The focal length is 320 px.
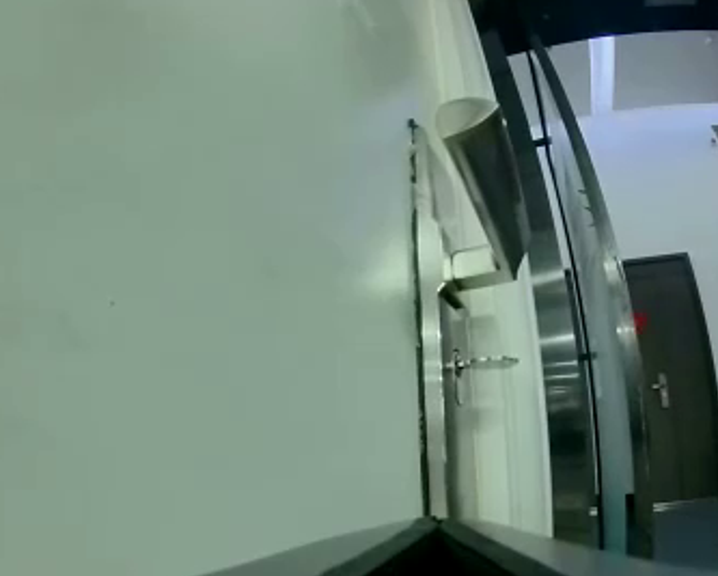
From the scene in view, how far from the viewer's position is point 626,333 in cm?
43.8

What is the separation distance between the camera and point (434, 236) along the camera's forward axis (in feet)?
0.711

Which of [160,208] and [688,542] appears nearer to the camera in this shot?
[160,208]

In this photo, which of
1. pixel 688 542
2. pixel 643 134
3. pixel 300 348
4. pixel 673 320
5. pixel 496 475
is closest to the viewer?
pixel 300 348

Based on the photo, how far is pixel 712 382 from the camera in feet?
6.009

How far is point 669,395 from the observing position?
2024 millimetres

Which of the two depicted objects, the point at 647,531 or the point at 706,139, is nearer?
the point at 647,531

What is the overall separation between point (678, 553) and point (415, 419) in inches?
130.28

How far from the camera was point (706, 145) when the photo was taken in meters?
2.496

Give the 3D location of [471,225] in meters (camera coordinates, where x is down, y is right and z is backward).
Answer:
(-0.062, 0.103, -0.297)

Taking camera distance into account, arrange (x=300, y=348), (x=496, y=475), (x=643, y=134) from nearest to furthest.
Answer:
(x=300, y=348) < (x=496, y=475) < (x=643, y=134)

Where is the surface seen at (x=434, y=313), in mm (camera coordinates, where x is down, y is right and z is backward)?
(15, 45, -194)

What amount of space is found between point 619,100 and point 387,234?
503.1cm

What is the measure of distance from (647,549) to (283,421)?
0.639 metres

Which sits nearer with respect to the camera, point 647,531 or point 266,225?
point 266,225

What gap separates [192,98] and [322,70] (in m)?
0.092

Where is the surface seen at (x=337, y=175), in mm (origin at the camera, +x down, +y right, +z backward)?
(-53, -11, -157)

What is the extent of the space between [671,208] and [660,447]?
2577 mm

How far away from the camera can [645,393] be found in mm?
2151

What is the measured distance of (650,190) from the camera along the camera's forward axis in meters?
2.719

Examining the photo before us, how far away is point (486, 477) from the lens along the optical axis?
202 mm

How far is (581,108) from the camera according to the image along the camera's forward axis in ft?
10.879

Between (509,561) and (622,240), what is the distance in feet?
12.541
